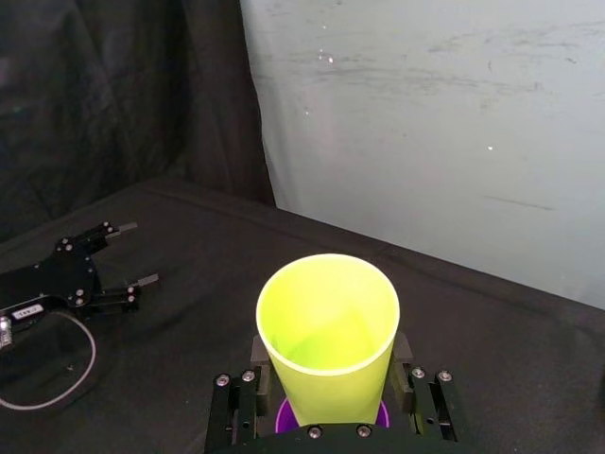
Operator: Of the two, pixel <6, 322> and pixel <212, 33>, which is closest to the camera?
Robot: pixel <6, 322>
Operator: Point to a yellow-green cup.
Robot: <327, 331>
